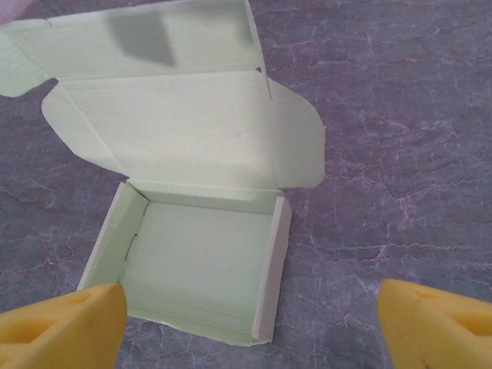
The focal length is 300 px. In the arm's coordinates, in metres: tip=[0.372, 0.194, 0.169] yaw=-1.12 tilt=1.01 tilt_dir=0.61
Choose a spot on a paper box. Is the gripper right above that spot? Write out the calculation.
Paper box: pixel (164, 99)
Spot straight below the gripper: (300, 332)
Offset right in the picture ≈ -0.059 m
Offset up in the picture ≈ 0.121 m
Picture right, in the arm's axes = (cos(yaw), sin(yaw)) = (cos(-1.12), sin(-1.12)) = (0.436, -0.900)
Picture up, in the arm's axes = (-sin(yaw), cos(yaw)) = (0.900, 0.436)
Move = offset right × picture right + offset up × picture up = -0.059 × (0.436, -0.900) + 0.121 × (0.900, 0.436) = (0.083, 0.106) m
Target = tip + move = (0.372, 0.194) + (0.083, 0.106) = (0.455, 0.300) m
Distance to move = √(0.083² + 0.106²) = 0.135 m
Lined up (within 0.02 m)? 0.135 ≥ 0.02, so no
